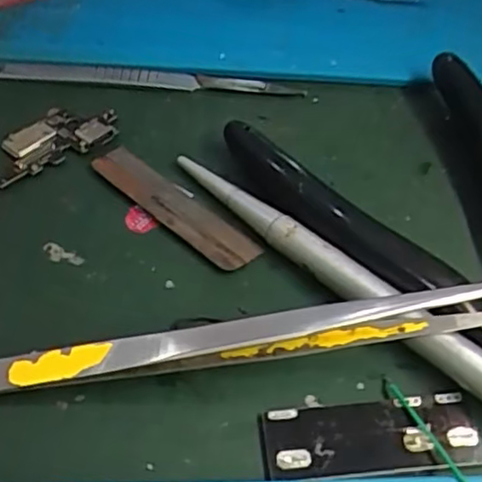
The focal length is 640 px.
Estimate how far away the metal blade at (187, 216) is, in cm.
17.6
